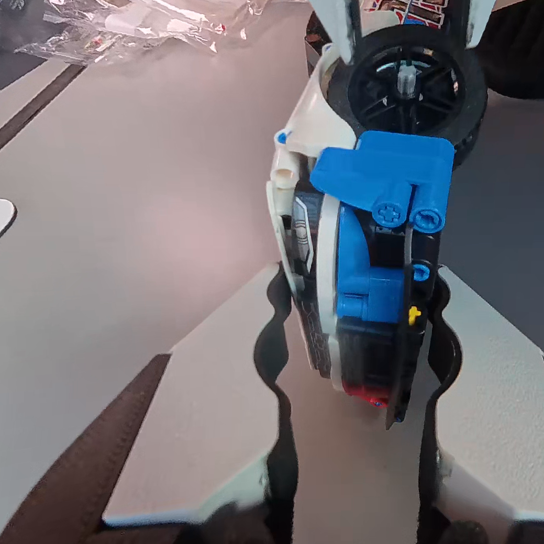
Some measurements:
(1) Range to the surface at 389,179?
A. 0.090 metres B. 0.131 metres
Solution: A
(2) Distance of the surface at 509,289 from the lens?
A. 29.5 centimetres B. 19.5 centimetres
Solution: B
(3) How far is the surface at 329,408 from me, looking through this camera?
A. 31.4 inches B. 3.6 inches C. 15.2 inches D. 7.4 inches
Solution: D
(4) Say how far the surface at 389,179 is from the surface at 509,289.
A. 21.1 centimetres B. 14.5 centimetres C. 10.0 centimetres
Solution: B
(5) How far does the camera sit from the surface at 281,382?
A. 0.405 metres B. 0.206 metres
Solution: B
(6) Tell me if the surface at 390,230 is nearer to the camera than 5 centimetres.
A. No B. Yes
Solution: A
